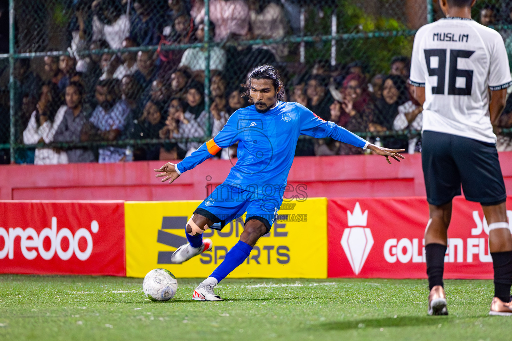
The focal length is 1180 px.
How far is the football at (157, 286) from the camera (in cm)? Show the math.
Opposite edges: (142, 285), (177, 285)
Physical span ≈ 28.0 cm
Span in pixels = 177 - 142 = 35 px
Depth = focal length * physical span / span in pixels = 1180 * 28.0 / 35 = 944.0 cm
